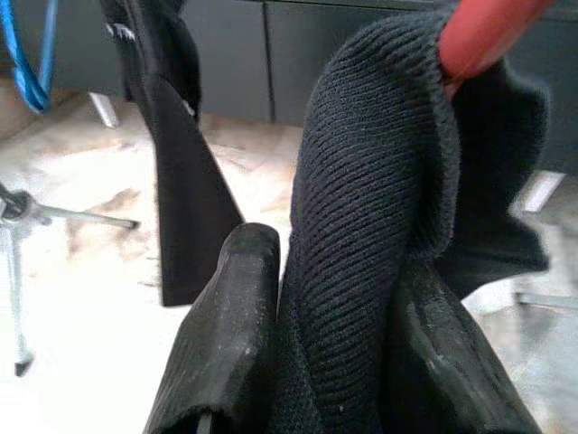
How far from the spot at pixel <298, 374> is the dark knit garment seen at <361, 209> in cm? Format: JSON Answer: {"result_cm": 3}
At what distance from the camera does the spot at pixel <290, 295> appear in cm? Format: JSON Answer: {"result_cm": 7}
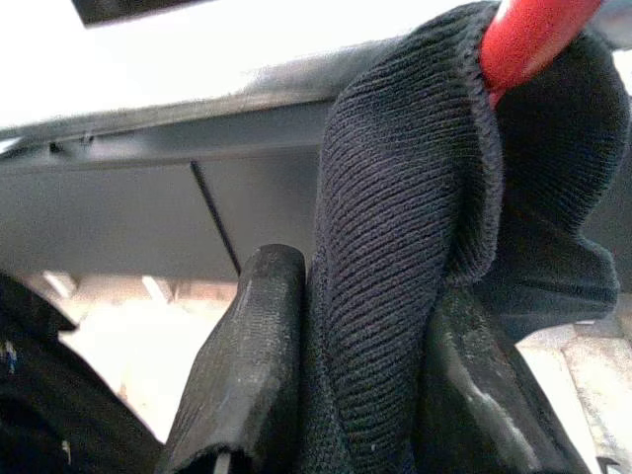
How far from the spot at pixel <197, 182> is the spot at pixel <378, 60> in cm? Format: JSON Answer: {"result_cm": 70}
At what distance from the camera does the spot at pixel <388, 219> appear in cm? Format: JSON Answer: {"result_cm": 6}
